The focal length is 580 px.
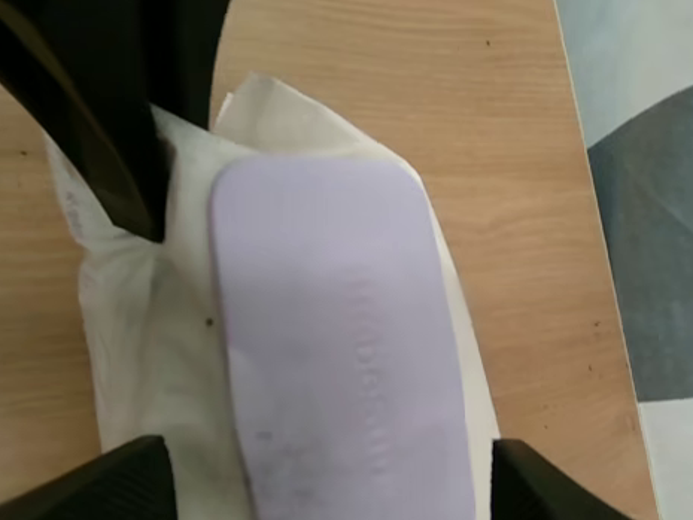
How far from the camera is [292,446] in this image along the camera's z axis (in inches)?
5.38

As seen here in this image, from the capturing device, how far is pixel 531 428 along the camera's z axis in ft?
0.867

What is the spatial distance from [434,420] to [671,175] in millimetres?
217

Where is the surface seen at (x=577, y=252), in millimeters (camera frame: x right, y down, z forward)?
(125, -4, 305)

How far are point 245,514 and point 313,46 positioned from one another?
200 millimetres

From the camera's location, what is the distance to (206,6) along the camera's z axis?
14.1 centimetres

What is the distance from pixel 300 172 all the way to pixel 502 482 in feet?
0.302

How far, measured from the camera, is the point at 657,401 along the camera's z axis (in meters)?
0.292

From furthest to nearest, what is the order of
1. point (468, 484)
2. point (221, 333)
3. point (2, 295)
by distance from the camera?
1. point (2, 295)
2. point (468, 484)
3. point (221, 333)

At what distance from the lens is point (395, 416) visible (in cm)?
15.4

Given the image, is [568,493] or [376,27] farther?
[376,27]

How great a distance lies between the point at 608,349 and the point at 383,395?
19.7 cm

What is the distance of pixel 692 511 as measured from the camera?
27.7 cm

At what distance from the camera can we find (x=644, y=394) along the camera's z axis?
0.975 feet

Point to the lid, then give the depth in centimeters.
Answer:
[342,373], 14.7 centimeters

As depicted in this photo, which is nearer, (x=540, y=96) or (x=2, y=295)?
(x=2, y=295)

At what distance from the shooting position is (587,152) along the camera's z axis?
0.336 m

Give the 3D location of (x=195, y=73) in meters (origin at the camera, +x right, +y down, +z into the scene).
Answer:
(-0.037, -0.046, 0.151)
